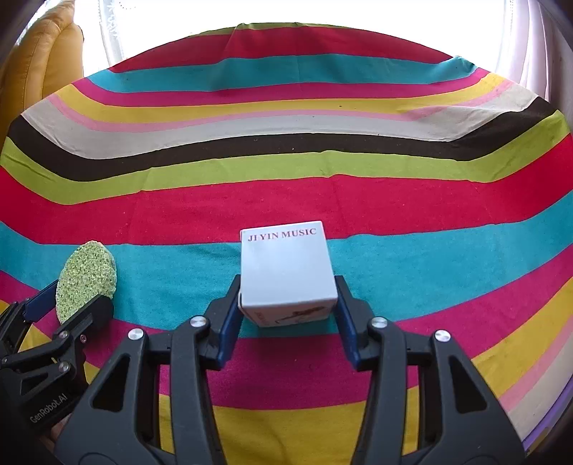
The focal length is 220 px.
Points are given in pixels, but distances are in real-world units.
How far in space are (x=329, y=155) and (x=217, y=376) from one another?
210 mm

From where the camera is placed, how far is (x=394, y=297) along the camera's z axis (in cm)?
12.0

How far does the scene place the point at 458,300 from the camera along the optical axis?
0.11m

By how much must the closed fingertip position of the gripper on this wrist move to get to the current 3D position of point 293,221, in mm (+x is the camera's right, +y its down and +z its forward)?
(1, -37, 31)

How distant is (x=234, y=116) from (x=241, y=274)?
273 mm

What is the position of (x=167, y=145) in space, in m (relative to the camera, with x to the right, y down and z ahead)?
(-0.165, -0.104, 0.250)

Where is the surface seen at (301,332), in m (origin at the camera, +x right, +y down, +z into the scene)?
(0.006, 0.061, 0.111)

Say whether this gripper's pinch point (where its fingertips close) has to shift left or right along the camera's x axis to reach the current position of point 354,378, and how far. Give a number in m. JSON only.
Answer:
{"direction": "right", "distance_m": 0.033}

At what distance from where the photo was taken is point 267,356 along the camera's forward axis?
10.2 centimetres

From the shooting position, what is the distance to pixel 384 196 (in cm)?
17.7

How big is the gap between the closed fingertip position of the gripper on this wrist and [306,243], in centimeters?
4.1

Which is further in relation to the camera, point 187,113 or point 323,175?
point 187,113

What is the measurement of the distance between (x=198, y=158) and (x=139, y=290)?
0.15 meters

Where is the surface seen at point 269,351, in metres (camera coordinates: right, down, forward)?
(-0.011, 0.070, 0.104)

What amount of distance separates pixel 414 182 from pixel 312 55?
307 mm

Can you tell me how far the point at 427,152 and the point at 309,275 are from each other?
24.1 cm

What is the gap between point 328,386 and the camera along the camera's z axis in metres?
0.09

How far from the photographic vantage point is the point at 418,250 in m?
0.14

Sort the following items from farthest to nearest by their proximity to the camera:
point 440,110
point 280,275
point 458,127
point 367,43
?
point 367,43 → point 440,110 → point 458,127 → point 280,275

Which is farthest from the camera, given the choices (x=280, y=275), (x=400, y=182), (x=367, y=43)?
(x=367, y=43)

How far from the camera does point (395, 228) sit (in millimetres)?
155

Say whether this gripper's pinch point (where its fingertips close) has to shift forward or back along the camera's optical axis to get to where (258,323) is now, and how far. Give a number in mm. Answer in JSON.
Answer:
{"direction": "back", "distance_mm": 24}

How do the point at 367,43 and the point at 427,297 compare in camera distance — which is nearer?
the point at 427,297

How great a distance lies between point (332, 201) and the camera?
173 millimetres

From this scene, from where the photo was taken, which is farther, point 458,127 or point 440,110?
point 440,110

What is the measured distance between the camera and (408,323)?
108 mm

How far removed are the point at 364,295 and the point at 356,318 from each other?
47mm
